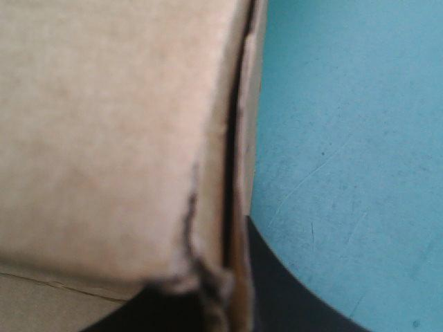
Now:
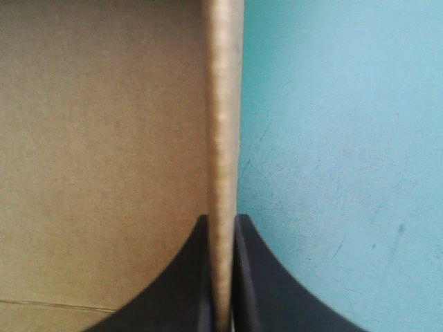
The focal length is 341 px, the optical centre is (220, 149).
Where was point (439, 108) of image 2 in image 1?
out of view
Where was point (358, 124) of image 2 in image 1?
[396, 98]
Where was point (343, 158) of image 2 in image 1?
[367, 154]
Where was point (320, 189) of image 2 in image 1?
[322, 204]
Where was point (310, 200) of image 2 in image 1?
[301, 224]
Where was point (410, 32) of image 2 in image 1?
out of view
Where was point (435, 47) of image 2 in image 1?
out of view
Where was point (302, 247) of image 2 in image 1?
hidden
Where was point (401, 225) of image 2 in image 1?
out of view
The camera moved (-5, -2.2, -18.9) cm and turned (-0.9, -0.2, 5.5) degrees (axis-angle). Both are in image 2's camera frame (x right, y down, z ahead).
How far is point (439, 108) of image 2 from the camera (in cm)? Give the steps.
In image 1: out of view, so can't triangulate
Depth ≈ 43.4 cm
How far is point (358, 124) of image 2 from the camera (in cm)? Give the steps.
In image 1: (396, 98)
Lens distortion: small
Without the rotation = (396, 98) rotated by (0.9, 0.2, -5.5) degrees = (392, 76)
Disparity in y = 76 − 124 = -48 px
Pixels from centre = 76 − 149 = -73 px
Depth = (focal length × move down − pixels from centre × move ahead) ÷ disparity = (341 × (-2.2) − (-73) × (-18.9)) ÷ (-48) = (-750.2 − 1379.7) ÷ (-48) = -2129.9 ÷ (-48) = 44.4 cm
